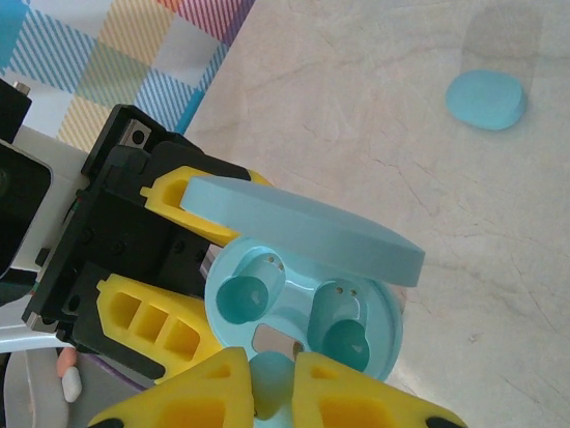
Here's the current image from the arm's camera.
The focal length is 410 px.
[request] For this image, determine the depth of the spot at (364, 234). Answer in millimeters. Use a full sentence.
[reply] The camera depth at the spot at (364, 234) is 77mm.
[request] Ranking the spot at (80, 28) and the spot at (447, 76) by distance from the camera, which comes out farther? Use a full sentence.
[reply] Of the pair the spot at (80, 28) and the spot at (447, 76), the one farther out is the spot at (80, 28).
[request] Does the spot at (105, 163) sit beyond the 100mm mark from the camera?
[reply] Yes.
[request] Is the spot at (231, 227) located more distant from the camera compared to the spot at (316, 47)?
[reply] No.
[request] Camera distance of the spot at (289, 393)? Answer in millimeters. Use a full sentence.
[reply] The camera is separated from the spot at (289, 393) by 91mm.
